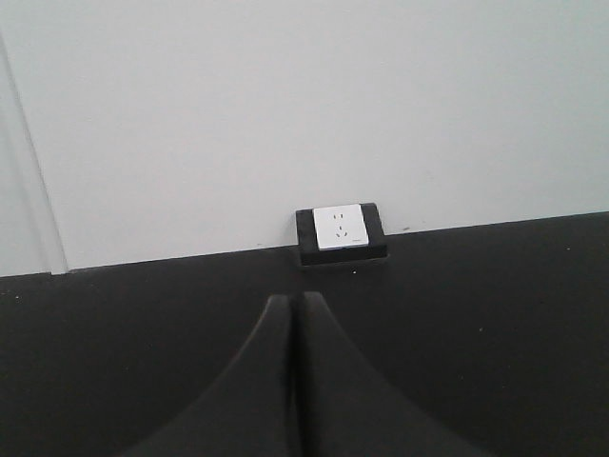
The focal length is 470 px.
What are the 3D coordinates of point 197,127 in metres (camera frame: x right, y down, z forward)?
(-0.162, -0.134, 0.766)

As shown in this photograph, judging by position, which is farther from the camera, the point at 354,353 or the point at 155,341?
the point at 155,341

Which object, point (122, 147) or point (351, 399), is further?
point (122, 147)

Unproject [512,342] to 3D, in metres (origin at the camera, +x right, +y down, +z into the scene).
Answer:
(0.252, 0.156, 0.553)

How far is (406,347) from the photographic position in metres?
0.558

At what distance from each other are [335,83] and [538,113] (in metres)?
0.352

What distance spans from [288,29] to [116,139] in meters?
0.326

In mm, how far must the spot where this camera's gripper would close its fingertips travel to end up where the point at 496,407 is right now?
426

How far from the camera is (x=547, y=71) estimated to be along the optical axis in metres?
0.774

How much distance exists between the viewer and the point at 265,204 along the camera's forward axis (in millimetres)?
828

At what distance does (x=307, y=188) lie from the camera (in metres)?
0.825

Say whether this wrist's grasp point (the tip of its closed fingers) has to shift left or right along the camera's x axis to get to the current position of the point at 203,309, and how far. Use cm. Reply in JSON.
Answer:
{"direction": "left", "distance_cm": 13.5}

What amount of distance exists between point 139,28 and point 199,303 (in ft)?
1.378

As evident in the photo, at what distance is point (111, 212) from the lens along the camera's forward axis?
2.645 ft

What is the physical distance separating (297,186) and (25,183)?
447mm

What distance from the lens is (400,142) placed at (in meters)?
0.804

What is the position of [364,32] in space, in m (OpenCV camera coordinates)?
(0.106, -0.273, 0.730)

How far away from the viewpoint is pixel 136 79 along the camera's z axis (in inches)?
28.72

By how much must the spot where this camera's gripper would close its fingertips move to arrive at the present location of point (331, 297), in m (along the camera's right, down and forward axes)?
(0.051, 0.099, 0.559)

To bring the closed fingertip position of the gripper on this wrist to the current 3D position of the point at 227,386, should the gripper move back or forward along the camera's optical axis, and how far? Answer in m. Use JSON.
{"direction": "back", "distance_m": 0.044}

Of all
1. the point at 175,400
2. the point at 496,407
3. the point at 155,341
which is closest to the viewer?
the point at 496,407

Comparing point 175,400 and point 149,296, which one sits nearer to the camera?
point 175,400

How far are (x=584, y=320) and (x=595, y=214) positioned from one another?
36.7cm

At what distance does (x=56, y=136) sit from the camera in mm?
750

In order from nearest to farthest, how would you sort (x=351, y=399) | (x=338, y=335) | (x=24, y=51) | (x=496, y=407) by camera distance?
(x=351, y=399) < (x=338, y=335) < (x=496, y=407) < (x=24, y=51)

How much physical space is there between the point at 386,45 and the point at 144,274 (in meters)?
0.546

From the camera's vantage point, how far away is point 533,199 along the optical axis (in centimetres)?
86.1
